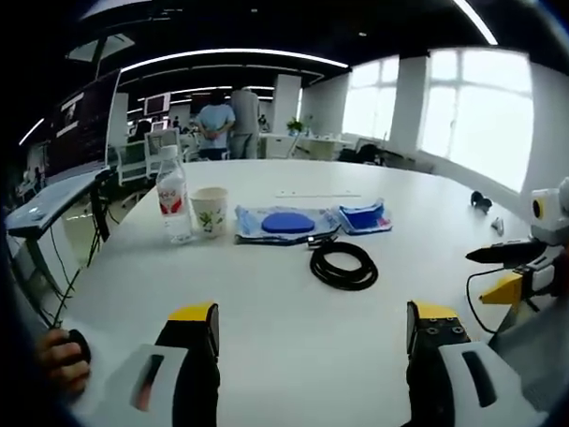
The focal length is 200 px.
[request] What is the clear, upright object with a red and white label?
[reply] A plastic bottle
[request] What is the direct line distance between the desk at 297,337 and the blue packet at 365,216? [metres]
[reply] approx 0.33 m
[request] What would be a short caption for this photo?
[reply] Robot grippers at an office table
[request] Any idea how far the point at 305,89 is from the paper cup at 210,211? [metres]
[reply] 7.17 m or so.
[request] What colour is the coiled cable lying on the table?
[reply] Black
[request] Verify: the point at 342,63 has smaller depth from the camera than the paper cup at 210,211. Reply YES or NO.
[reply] NO
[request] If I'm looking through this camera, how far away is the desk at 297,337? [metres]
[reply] It's roughly 0.19 m from the lens.
